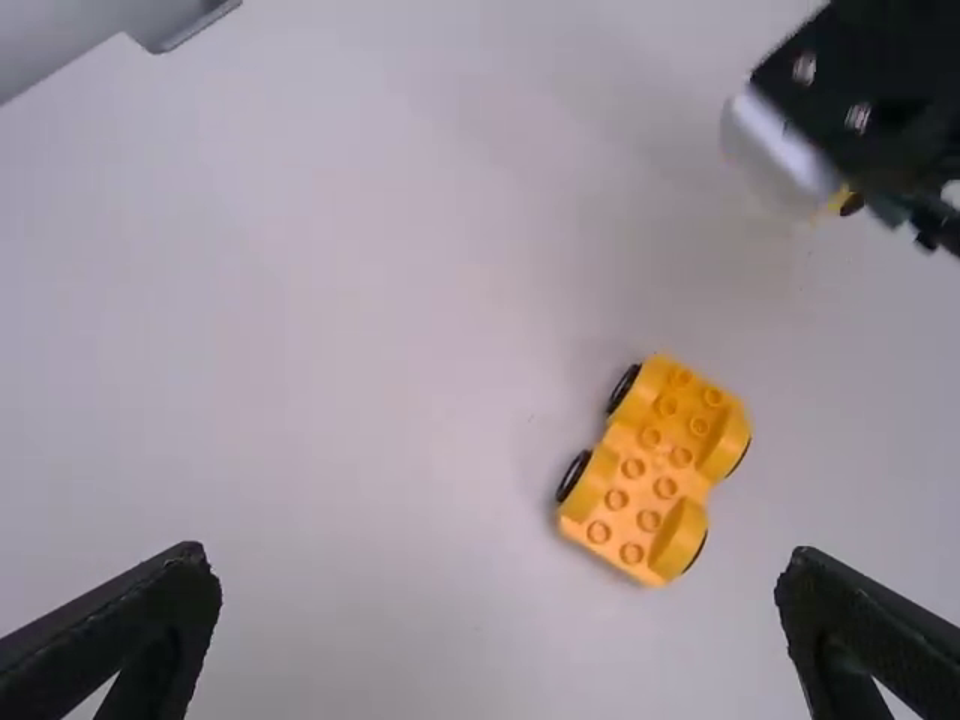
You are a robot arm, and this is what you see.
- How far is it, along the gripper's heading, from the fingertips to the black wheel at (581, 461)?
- 14.4 centimeters
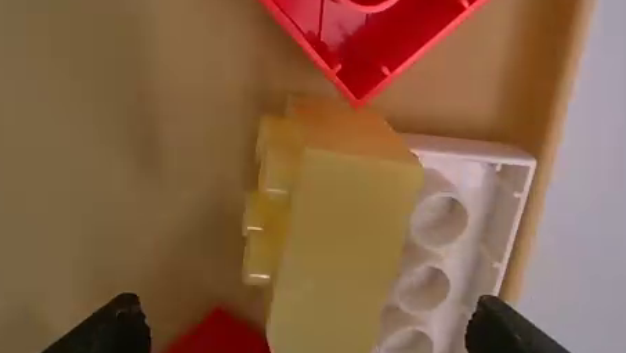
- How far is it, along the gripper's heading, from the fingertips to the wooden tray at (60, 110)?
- 2.6 centimeters
